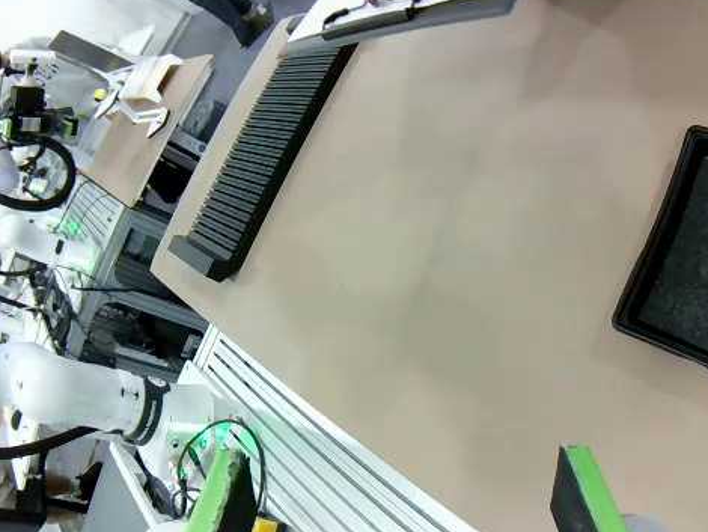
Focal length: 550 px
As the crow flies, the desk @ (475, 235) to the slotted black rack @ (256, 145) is 476mm.
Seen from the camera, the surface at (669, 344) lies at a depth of 351mm.
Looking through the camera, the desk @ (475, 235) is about 545mm away.
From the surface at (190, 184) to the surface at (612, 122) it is 824mm.
